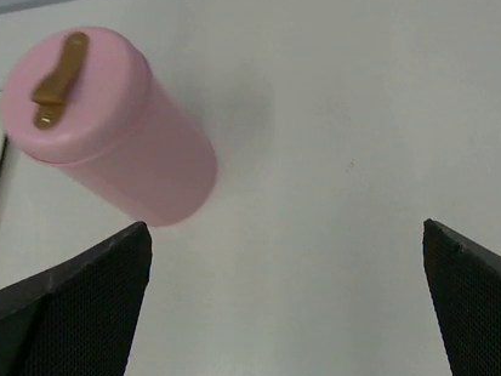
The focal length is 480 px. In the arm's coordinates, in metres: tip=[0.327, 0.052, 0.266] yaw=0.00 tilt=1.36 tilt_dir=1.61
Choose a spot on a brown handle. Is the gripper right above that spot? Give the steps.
Brown handle: at (51, 95)
Going straight down, the gripper lands at: (358, 343)
Error right in the picture ~ -0.171 m
Error up in the picture ~ 0.137 m
Picture right, in the arm's axes = (cos(yaw), sin(yaw)) = (cos(0.00), sin(0.00)) = (1.000, 0.000)
Picture up, in the arm's axes = (-sin(yaw), cos(yaw)) = (0.000, 1.000)
Move = error right * picture right + error up * picture up = -0.171 * (1.000, 0.000) + 0.137 * (0.000, 1.000) = (-0.171, 0.137) m
Target = tip + move = (0.327, 0.052) + (-0.171, 0.137) = (0.156, 0.189) m
Distance to move = sqrt((-0.171)**2 + 0.137**2) = 0.219 m
Lined up (within 0.02 m)? 0.219 >= 0.02, so no
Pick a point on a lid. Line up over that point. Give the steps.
Lid: at (102, 81)
Going straight down, the gripper lands at: (358, 343)
Error right in the picture ~ -0.142 m
Error up in the picture ~ 0.150 m
Picture right, in the arm's axes = (cos(yaw), sin(yaw)) = (cos(0.00), sin(0.00)) = (1.000, 0.000)
Picture up, in the arm's axes = (-sin(yaw), cos(yaw)) = (0.000, 1.000)
Move = error right * picture right + error up * picture up = -0.142 * (1.000, 0.000) + 0.150 * (0.000, 1.000) = (-0.142, 0.150) m
Target = tip + move = (0.327, 0.052) + (-0.142, 0.150) = (0.185, 0.202) m
Distance to move = sqrt((-0.142)**2 + 0.150**2) = 0.207 m
Lined up before the move (within 0.02 m)? 0.207 >= 0.02, so no
